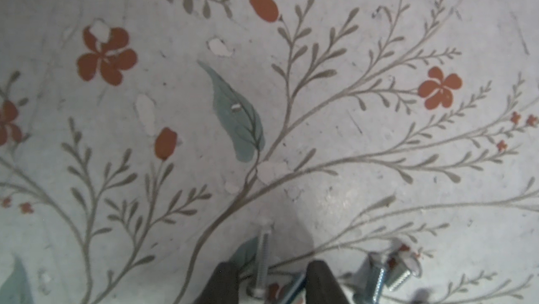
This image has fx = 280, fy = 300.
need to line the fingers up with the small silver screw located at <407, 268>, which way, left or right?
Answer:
right
